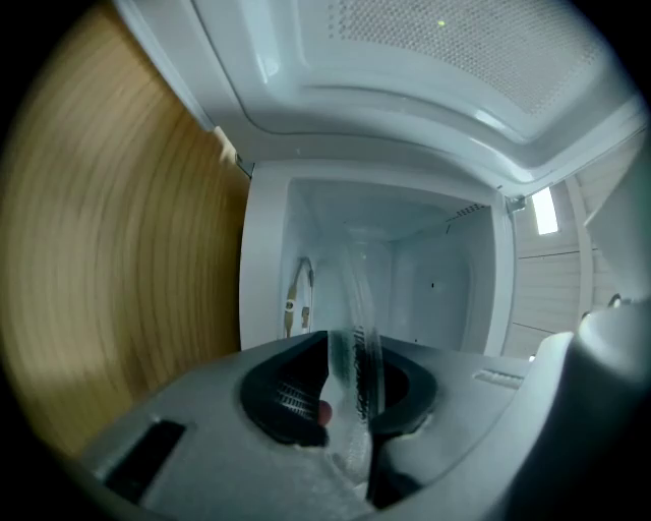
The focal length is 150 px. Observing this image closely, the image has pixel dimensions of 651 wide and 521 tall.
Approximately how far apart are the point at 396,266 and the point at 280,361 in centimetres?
30.7

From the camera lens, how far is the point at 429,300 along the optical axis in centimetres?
19.7

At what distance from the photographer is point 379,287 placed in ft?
1.111

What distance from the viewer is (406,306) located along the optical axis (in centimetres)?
26.3

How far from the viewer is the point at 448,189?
9.8 cm

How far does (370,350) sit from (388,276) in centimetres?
28.5

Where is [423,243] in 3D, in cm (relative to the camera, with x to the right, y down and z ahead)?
(15.0, -2.2, 22.0)

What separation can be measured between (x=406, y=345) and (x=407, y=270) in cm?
23.0

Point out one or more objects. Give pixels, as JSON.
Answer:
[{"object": "clear glass turntable plate", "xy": [356, 296]}]

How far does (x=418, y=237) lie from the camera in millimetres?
232

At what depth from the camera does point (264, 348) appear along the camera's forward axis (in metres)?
0.074

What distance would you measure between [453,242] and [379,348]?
0.522 feet

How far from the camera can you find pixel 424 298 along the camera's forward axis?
0.690 feet

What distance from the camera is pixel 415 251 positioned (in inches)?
9.65

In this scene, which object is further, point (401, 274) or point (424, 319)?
point (401, 274)

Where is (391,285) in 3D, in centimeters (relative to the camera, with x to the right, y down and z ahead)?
(14.1, 6.4, 33.0)
